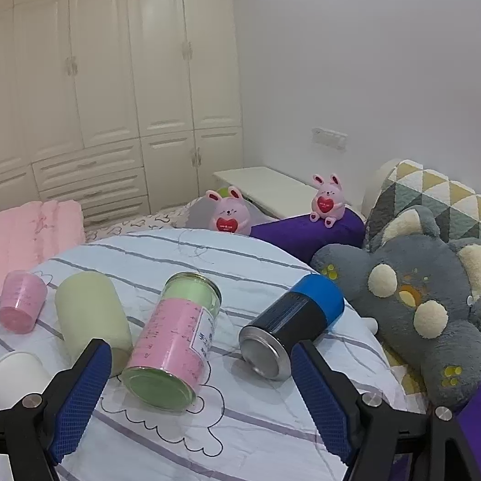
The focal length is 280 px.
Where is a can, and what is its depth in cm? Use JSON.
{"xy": [165, 367], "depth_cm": 20.7}
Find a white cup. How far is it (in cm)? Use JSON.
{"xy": [18, 375], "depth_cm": 20.1}
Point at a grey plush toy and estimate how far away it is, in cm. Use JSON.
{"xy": [424, 288], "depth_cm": 53.2}
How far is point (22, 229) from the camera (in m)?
1.070
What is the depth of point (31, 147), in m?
1.548
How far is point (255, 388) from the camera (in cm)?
24.8
